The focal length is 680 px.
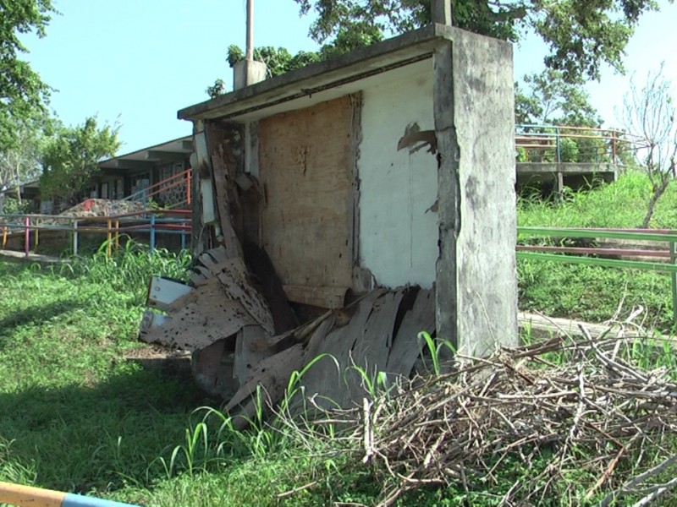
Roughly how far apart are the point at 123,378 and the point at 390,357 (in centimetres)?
325

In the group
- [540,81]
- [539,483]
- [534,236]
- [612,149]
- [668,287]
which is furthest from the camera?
[540,81]

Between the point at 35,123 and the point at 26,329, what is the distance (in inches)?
1461

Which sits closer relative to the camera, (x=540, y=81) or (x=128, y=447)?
(x=128, y=447)

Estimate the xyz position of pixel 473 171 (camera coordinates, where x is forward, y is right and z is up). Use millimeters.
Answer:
(4652, 921, 563)

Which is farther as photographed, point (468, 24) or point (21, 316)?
point (468, 24)

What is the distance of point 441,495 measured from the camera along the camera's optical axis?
328 cm

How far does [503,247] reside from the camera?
4.82m

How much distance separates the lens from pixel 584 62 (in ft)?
55.6

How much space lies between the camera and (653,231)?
7.14 meters

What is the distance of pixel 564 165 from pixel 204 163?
1195 centimetres

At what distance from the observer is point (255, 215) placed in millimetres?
7555

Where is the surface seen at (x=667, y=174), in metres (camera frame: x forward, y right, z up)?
(12.32, 5.94, 1.43)

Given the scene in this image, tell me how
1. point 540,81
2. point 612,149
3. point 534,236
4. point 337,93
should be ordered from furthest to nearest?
point 540,81, point 612,149, point 534,236, point 337,93

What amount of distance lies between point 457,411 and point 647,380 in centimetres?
92

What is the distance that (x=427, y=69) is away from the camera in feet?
17.8

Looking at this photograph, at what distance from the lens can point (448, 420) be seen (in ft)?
11.3

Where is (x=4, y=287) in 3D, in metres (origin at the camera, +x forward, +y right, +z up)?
(10.84, -5.31, -0.54)

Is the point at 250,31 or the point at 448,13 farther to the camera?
the point at 250,31

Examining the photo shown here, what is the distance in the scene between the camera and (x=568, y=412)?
3.34m

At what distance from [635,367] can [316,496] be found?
6.20 ft

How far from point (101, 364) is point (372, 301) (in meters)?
3.49

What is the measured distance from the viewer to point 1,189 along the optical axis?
44.7 metres
